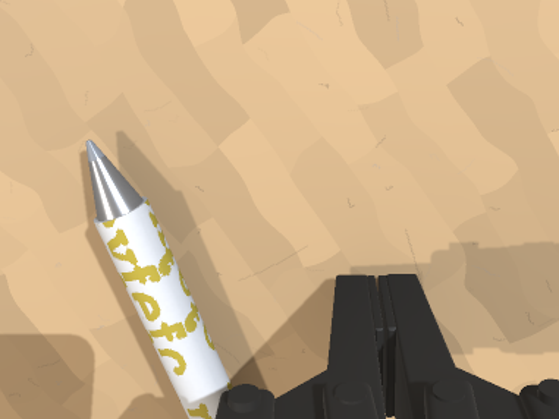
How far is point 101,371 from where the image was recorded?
15.6cm

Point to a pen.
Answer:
(159, 293)

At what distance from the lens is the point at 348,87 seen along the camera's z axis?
12.7 centimetres

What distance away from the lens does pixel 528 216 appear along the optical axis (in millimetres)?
134

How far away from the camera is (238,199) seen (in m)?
0.138

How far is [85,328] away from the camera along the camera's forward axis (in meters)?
0.153
